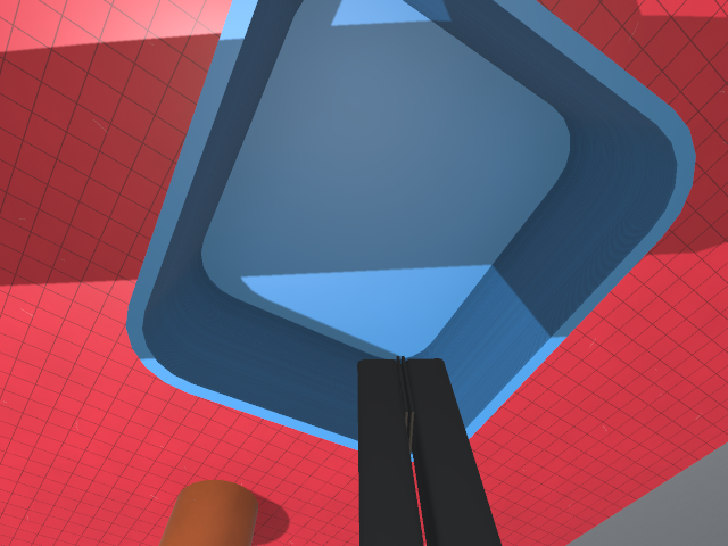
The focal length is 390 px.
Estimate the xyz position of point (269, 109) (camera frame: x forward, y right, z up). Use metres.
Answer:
(0.218, -0.053, 0.091)

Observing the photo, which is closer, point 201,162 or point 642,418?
point 201,162

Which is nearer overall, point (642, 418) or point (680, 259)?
point (680, 259)

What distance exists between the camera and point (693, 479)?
160.0 cm

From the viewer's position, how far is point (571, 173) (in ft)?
0.764

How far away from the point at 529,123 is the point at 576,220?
0.063 metres

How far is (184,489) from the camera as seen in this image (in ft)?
1.205

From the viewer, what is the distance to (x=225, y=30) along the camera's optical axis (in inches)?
5.07

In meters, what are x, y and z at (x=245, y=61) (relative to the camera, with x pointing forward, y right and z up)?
(0.146, -0.044, 0.079)

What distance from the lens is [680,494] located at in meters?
1.644

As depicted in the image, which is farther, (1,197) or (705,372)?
(705,372)

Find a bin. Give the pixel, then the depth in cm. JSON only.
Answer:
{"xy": [398, 204], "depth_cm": 24.7}

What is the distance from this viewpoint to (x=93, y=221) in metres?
0.246

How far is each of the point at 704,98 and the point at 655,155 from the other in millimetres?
111

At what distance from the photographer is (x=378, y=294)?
277 millimetres

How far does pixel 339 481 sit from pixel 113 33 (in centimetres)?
38.3

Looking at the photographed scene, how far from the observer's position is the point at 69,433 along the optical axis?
331 millimetres

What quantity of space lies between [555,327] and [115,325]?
290 millimetres
